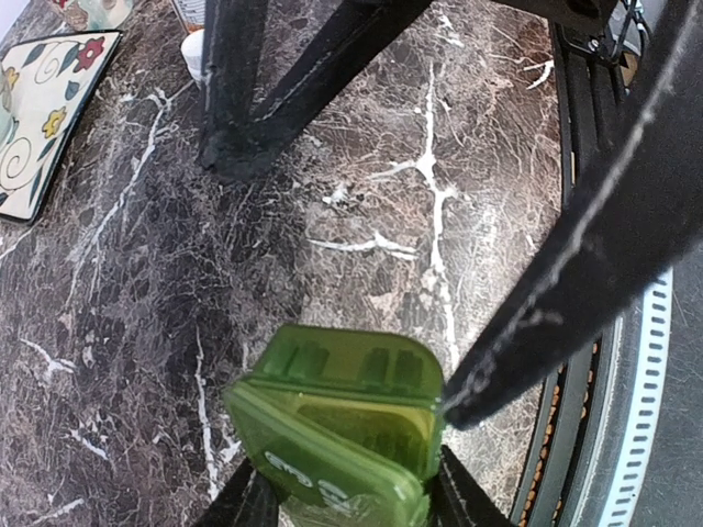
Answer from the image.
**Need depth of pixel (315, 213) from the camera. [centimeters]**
25.5 cm

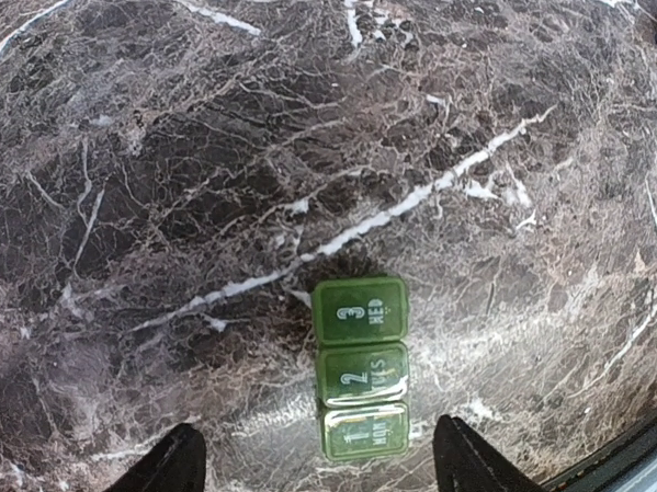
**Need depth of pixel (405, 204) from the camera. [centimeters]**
18.8 cm

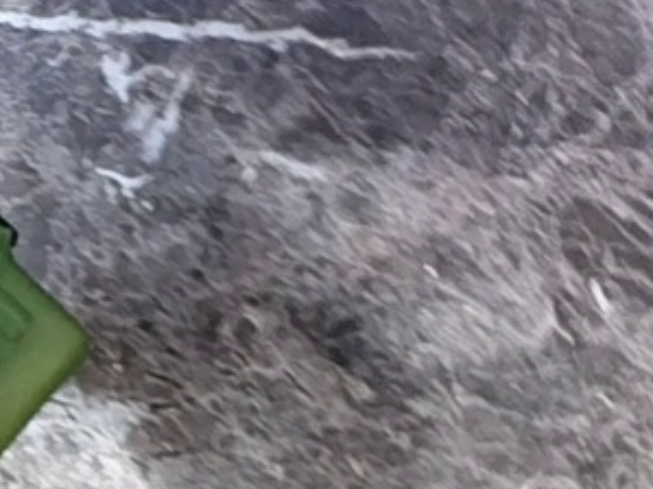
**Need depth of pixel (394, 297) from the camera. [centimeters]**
15.2 cm

